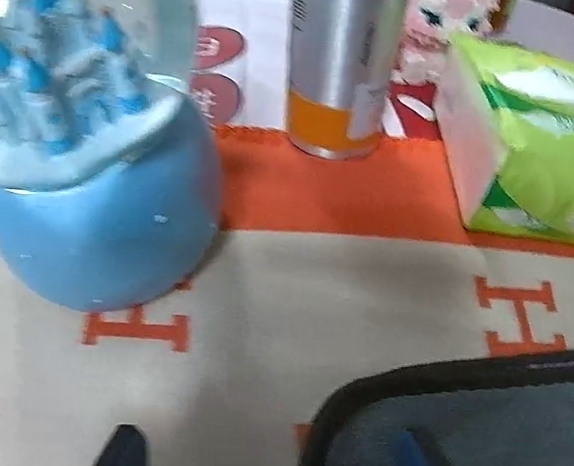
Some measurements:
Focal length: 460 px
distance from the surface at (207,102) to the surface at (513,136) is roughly 176 millimeters
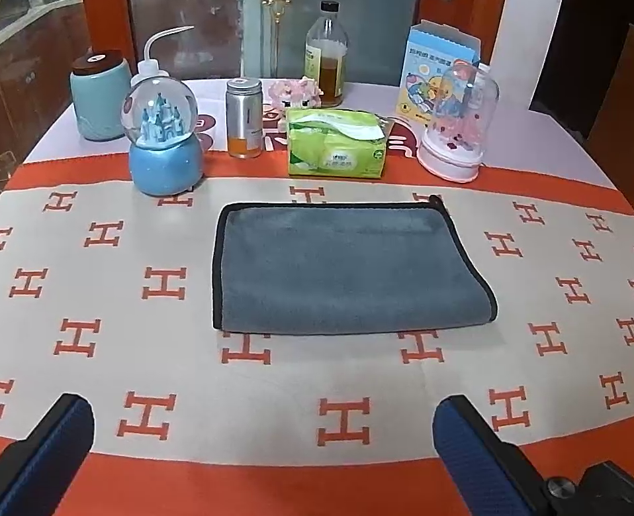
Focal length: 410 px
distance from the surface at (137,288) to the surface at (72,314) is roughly 79 millimeters
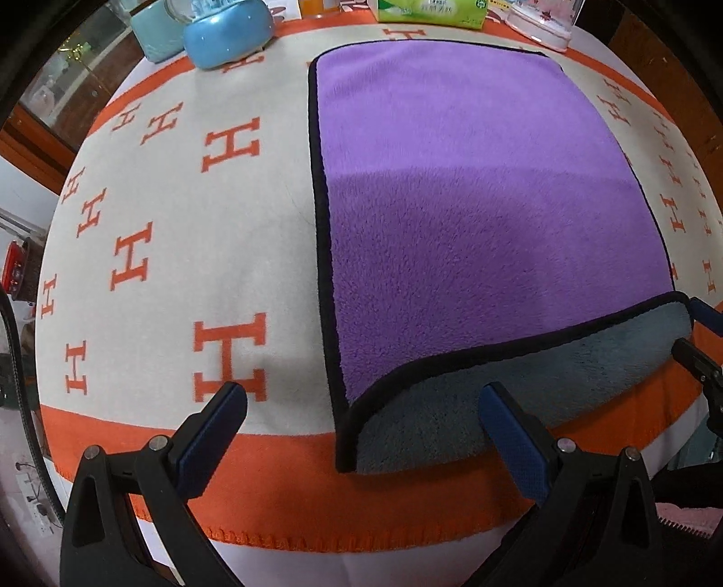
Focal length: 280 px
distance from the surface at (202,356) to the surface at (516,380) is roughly 163 millimeters
